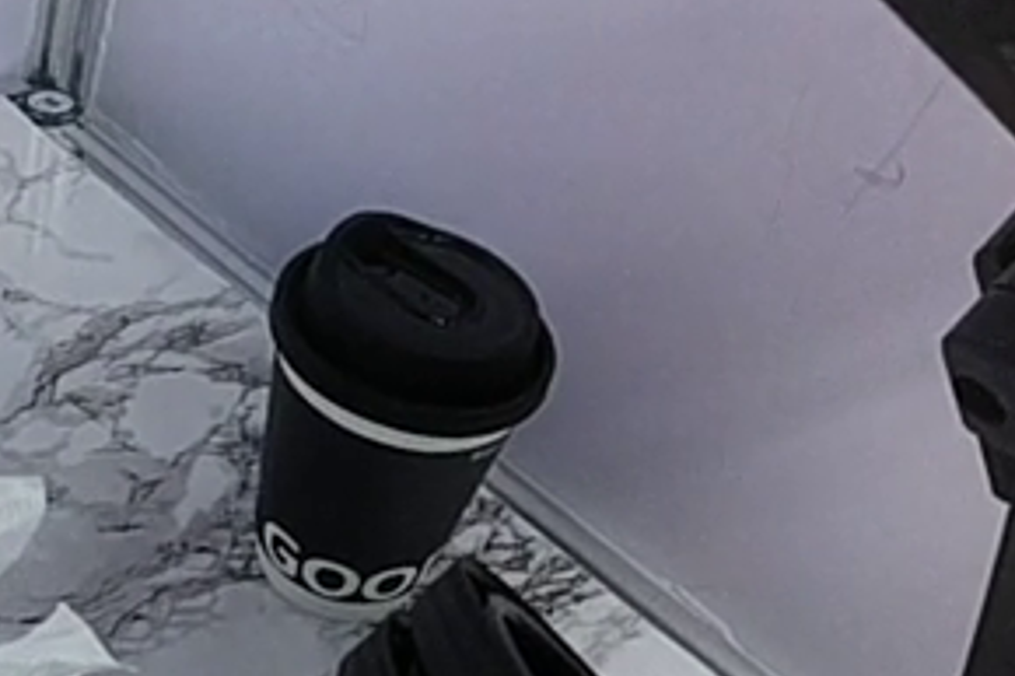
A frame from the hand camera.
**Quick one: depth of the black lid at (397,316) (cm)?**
34.0 cm, roughly.

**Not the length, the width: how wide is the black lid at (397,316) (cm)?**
Best guess: 8.8 cm.

